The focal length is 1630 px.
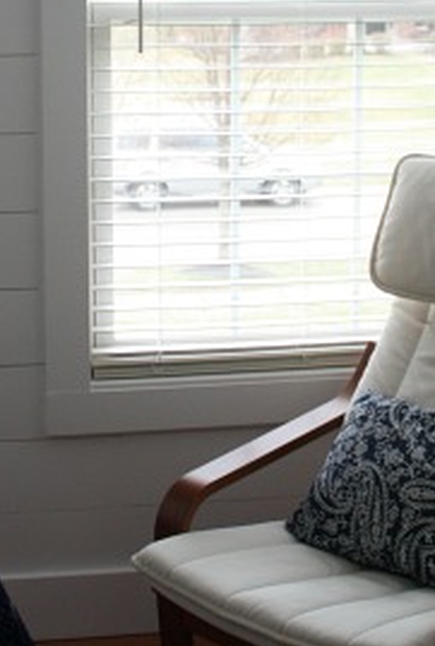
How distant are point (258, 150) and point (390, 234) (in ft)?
1.43

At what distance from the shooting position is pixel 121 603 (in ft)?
12.4

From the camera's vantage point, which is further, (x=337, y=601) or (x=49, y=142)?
(x=49, y=142)

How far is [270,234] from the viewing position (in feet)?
12.2

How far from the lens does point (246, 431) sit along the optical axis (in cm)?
376

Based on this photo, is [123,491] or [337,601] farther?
[123,491]

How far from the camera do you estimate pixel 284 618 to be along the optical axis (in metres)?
2.84

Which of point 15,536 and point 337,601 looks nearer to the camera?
point 337,601

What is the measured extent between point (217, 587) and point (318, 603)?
0.61 feet

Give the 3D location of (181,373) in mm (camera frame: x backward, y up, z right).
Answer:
(-3726, -113, -82)

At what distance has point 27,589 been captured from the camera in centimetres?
374

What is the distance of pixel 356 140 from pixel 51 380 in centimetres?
88

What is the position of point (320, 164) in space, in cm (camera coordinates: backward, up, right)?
(-371, 36, 24)

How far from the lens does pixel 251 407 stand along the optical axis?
373 centimetres

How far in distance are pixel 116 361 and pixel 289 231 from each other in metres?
0.49

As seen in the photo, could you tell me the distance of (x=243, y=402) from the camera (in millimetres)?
3727

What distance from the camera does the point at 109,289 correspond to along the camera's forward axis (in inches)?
145

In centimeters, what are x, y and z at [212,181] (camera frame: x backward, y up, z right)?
(-368, 32, -1)

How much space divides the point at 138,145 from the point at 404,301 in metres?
0.69

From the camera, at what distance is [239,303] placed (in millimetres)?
3744

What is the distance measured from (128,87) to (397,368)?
862mm
